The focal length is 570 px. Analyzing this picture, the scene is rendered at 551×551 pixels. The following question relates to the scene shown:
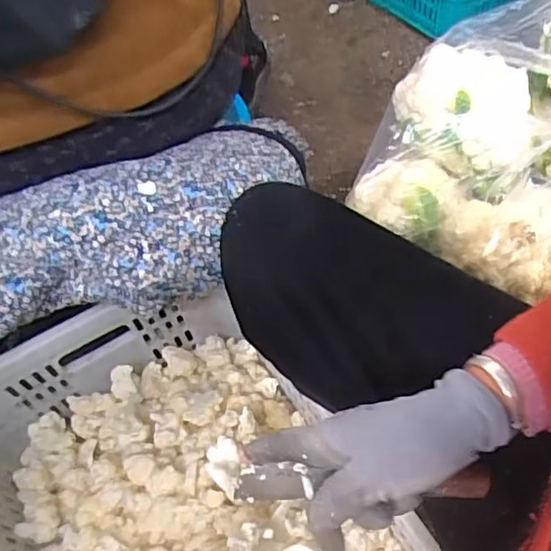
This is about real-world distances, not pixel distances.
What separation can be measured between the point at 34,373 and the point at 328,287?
400 millimetres

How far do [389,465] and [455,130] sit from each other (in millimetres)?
438

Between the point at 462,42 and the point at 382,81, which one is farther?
the point at 382,81

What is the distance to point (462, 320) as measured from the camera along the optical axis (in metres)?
0.430

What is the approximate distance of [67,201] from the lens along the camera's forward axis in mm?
611

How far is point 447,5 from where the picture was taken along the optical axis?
1325mm

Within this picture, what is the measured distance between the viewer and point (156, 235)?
1.953ft

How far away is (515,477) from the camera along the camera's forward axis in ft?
1.156

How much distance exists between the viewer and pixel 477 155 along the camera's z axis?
646mm

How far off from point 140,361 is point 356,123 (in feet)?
2.326

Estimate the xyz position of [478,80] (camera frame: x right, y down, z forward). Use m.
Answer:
(0.223, -0.202, 0.654)

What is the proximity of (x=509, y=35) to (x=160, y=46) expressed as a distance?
38.9cm

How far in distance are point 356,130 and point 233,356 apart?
63.0cm

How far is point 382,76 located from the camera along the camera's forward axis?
1.327 metres

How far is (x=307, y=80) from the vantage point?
132.3 cm

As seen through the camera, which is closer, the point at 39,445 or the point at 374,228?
the point at 374,228

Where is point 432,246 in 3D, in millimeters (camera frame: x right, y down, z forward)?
(168, -28, 610)

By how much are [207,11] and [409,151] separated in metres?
0.240

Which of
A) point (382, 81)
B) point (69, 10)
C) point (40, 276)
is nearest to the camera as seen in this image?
point (69, 10)

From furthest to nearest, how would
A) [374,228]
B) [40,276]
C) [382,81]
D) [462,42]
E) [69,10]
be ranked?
[382,81], [462,42], [40,276], [69,10], [374,228]

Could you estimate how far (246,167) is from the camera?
643 millimetres

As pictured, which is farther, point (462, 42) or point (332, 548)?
point (462, 42)

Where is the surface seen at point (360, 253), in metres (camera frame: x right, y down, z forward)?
(0.071, -0.015, 0.473)
